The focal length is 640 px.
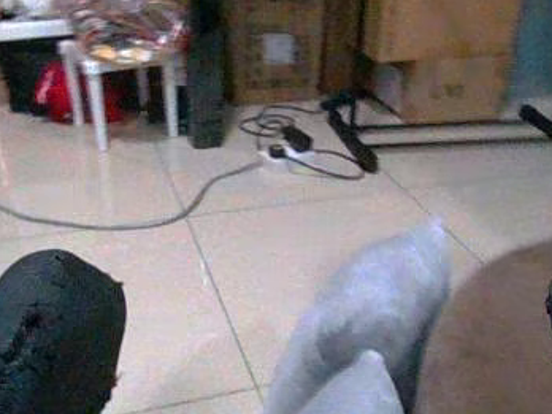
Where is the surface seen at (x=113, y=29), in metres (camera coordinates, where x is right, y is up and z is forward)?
(-0.394, 0.431, 1.593)

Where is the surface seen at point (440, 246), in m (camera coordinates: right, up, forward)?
(0.180, -0.044, 0.694)

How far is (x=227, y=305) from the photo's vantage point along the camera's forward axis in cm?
116.0

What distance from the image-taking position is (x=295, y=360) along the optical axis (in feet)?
2.045

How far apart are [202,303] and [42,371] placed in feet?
3.644

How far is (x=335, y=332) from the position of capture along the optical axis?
1.843 feet

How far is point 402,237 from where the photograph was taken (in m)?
0.691

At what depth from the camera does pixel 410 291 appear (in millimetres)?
604

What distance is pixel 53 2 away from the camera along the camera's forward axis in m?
1.855

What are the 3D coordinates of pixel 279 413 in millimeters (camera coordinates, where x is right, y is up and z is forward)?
(5, -211, 646)

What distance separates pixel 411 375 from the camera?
585mm

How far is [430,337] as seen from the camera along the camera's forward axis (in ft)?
1.876

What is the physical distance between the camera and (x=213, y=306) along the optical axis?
1.155m

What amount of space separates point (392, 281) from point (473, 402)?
0.159 metres
